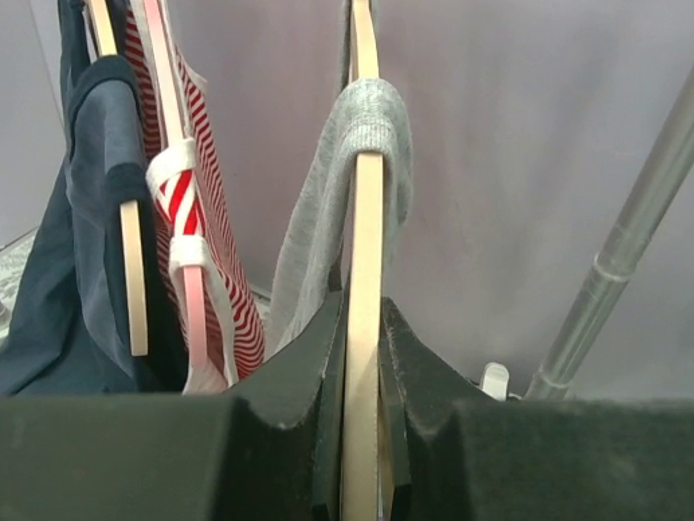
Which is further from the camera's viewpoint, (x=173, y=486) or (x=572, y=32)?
(x=572, y=32)

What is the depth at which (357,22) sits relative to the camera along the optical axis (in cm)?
19.6

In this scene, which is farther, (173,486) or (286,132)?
(286,132)

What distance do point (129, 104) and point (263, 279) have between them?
0.535 m

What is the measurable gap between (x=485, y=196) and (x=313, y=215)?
14.99 inches

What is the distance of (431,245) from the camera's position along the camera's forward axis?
1.944 feet

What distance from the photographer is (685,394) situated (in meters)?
0.574

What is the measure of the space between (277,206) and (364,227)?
1.796 ft

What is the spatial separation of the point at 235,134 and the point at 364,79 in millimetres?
492

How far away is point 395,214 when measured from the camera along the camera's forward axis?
0.545ft

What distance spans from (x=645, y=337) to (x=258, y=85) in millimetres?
495

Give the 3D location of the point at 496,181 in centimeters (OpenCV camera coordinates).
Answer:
(14.6, -7.7, 50.9)

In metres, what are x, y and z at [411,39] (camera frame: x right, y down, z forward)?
(0.057, -0.196, 0.458)

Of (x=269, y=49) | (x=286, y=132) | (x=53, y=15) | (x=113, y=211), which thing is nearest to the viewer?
(x=113, y=211)

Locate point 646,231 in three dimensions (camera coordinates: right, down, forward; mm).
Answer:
(159, -15, 271)

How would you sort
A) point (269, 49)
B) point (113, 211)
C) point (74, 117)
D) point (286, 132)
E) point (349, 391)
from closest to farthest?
point (349, 391)
point (113, 211)
point (74, 117)
point (269, 49)
point (286, 132)

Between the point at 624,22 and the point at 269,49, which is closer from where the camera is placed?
the point at 624,22

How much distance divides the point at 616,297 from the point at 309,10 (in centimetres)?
36.8

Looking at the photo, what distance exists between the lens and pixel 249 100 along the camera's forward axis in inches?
22.87

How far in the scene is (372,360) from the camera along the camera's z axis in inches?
4.31

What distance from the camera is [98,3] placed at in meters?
0.265

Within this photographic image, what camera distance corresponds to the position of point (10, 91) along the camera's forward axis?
2.204ft

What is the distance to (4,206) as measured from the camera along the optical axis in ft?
2.418
